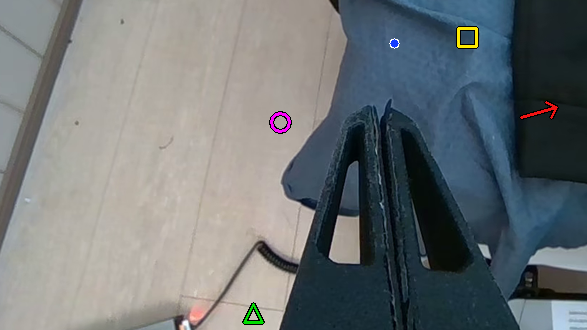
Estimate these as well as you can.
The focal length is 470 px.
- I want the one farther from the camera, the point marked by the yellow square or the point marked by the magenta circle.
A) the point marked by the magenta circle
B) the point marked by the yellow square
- A)
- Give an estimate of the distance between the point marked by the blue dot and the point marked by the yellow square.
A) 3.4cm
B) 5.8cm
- B)
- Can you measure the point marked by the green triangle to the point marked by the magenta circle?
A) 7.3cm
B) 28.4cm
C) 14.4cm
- B)
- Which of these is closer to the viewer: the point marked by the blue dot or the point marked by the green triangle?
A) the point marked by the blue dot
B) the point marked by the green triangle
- A)
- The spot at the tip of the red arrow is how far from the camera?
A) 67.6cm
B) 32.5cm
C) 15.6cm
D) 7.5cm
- B)
